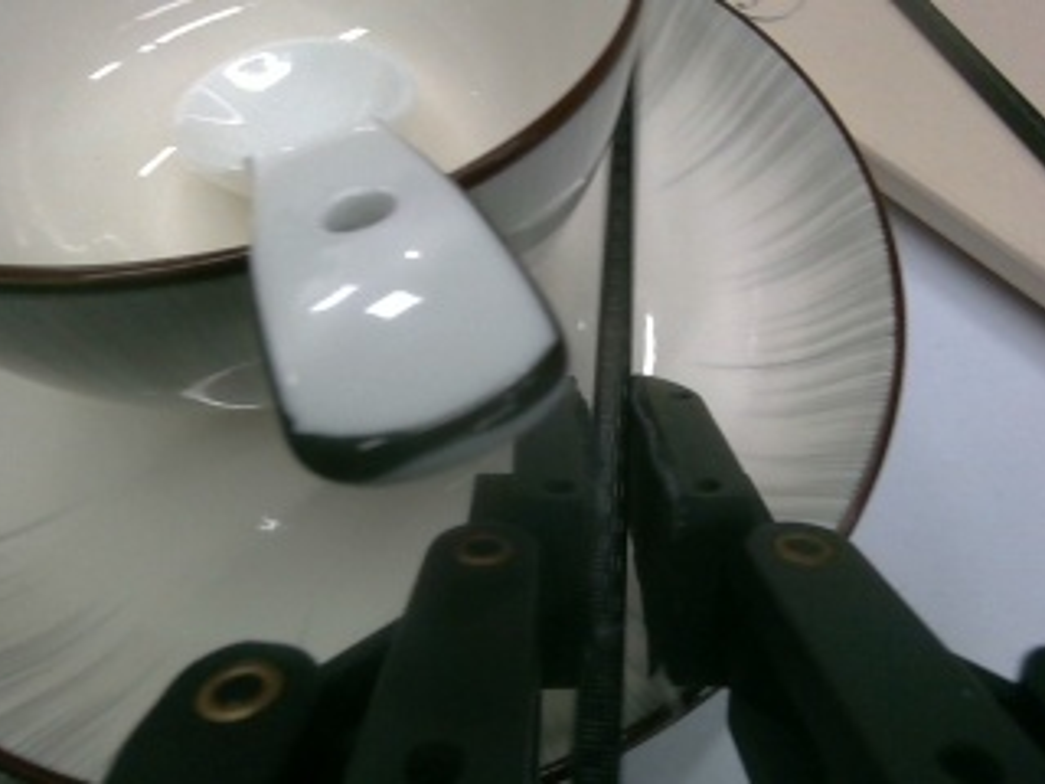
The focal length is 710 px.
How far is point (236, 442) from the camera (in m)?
0.128
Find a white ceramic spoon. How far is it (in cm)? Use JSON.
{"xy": [406, 325], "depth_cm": 4.5}
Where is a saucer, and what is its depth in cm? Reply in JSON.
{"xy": [89, 537], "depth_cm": 11.7}
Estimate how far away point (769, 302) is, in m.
0.139
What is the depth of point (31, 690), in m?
0.097
